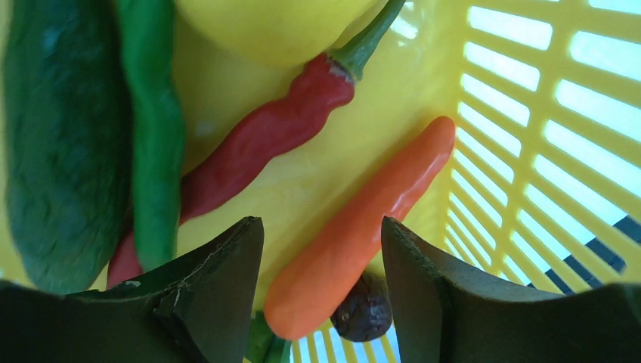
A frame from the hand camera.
- 3D dist the spot at pixel (588, 46) to the spot at pixel (554, 262): 0.082 m.
- the spot at pixel (195, 212) distance to camera: 0.160 m.
- closest to lens, the spot at pixel (512, 71) or the spot at pixel (588, 46): The spot at pixel (588, 46).
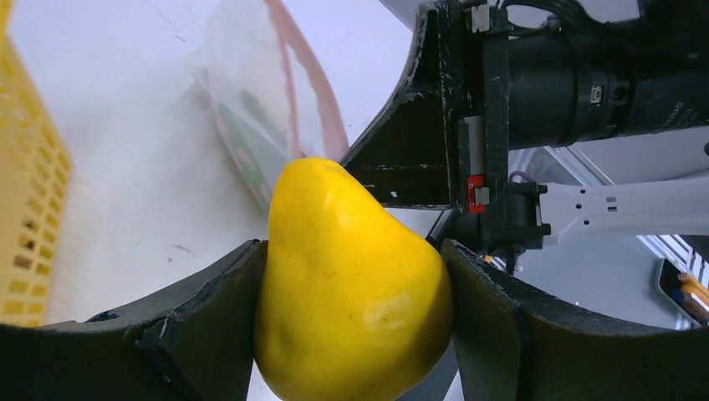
- 3D dist the spot at pixel (46, 191) to the spot at pixel (463, 303): 0.356 m.
- the spot at pixel (46, 191) distance to camera: 0.306 m.
- closest to lens, the spot at pixel (377, 336) or the spot at pixel (175, 252): The spot at pixel (377, 336).
